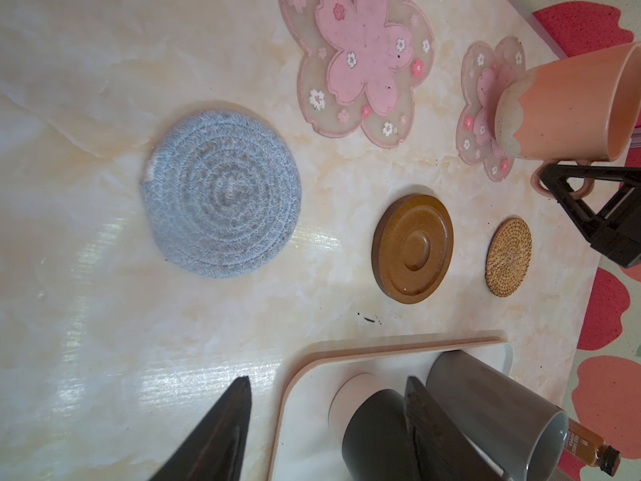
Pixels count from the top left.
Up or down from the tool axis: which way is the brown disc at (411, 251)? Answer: down
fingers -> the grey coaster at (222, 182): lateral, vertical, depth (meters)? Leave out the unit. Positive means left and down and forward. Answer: 0.070, -0.035, 0.119
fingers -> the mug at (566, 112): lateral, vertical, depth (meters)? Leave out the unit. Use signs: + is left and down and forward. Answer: -0.219, -0.072, 0.198
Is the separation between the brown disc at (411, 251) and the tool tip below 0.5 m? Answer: yep
